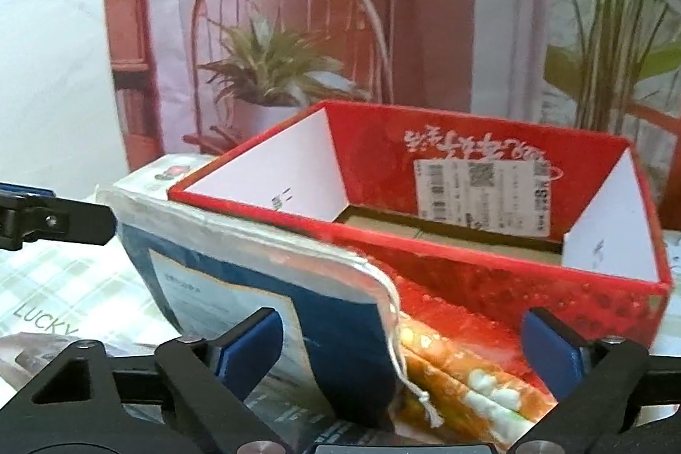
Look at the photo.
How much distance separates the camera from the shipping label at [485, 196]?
approx. 46.5 centimetres
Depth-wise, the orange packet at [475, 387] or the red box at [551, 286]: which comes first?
the orange packet
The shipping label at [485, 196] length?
approx. 13.4 centimetres
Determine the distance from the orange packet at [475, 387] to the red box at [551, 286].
approx. 7.4 centimetres
